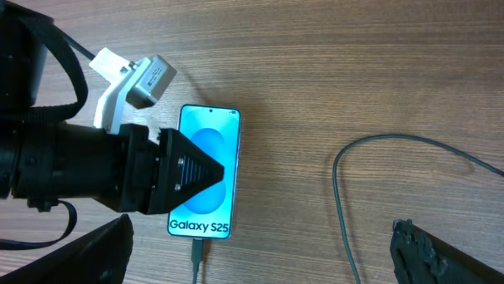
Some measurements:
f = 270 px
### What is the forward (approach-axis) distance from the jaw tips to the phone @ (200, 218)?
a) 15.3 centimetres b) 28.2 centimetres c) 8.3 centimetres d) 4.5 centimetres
a

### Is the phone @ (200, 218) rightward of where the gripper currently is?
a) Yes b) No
b

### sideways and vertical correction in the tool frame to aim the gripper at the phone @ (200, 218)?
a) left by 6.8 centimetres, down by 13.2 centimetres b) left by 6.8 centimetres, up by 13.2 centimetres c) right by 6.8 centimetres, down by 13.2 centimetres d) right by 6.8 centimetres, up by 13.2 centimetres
a

